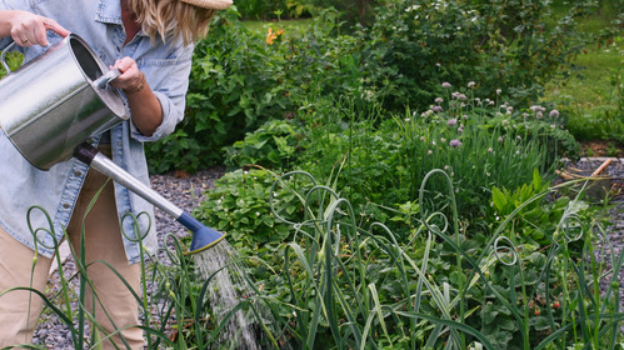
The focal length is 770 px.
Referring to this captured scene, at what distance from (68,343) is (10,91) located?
1.39 m

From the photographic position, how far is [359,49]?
5470mm

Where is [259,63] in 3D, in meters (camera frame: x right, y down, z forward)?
(-0.34, -0.73, 5.01)

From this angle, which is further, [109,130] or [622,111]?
[622,111]

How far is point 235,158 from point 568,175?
1876mm

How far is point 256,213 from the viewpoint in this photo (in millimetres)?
3108

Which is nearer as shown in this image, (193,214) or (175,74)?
(175,74)

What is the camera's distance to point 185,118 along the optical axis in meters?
4.92

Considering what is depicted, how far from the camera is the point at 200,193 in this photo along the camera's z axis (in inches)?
177

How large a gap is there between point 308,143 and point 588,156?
84.9 inches

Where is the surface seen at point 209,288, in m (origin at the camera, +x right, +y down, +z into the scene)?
(-0.34, 0.38, 2.57)

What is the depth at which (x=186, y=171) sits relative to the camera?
4.88 m

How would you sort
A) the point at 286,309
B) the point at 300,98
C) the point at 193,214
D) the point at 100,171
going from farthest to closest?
the point at 300,98
the point at 193,214
the point at 286,309
the point at 100,171

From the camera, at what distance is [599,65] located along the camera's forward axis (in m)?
8.69

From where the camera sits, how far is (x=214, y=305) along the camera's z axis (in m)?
2.61

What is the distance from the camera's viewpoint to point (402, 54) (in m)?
5.18

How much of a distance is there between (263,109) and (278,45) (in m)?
0.59

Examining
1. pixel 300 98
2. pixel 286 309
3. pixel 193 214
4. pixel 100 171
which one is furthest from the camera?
pixel 300 98

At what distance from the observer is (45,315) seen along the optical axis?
116 inches

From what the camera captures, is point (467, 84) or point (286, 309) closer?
point (286, 309)

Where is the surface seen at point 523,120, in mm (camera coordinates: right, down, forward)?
(1184, -307, 4411)

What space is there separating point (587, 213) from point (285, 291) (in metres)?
1.20

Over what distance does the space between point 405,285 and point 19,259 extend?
993 millimetres
